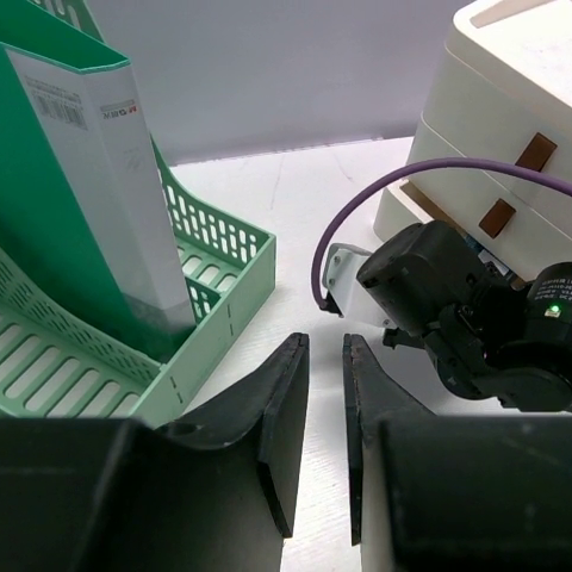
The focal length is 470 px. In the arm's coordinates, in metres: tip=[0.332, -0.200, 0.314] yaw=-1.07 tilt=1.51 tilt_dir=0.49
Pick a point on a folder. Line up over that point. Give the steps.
Folder: pixel (67, 193)
Where the gripper would land: (279, 518)
Gap right in the image ≈ -0.143 m
Gap up in the image ≈ 0.128 m
Image right, in the arm's axes = (cos(yaw), sin(yaw)) = (cos(-1.07), sin(-1.07)) = (0.480, -0.877)
Image up, in the arm's axes = (-sin(yaw), cos(yaw)) = (0.877, 0.480)
Move = gap right * image right + gap up * image up = -0.143 * (0.480, -0.877) + 0.128 * (0.877, 0.480) = (0.044, 0.187) m
New position = tip + move = (0.332, -0.200) + (0.044, 0.187) = (0.376, -0.013) m
Length of the move = sqrt(0.044^2 + 0.187^2) = 0.192 m
Lined up before the move (within 0.02 m)? 0.192 >= 0.02, so no
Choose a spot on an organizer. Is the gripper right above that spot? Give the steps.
Organizer: pixel (39, 362)
Where the gripper would land: (279, 518)
Gap right in the image ≈ -0.233 m
Gap up in the image ≈ 0.124 m
Image right, in the arm's axes = (cos(yaw), sin(yaw)) = (cos(-1.07), sin(-1.07)) = (0.480, -0.877)
Image up, in the arm's axes = (-sin(yaw), cos(yaw)) = (0.877, 0.480)
Move = gap right * image right + gap up * image up = -0.233 * (0.480, -0.877) + 0.124 * (0.877, 0.480) = (-0.003, 0.264) m
New position = tip + move = (0.332, -0.200) + (-0.003, 0.264) = (0.329, 0.064) m
Length of the move = sqrt((-0.003)^2 + 0.264^2) = 0.264 m
Lined up (within 0.02 m)? 0.264 >= 0.02, so no
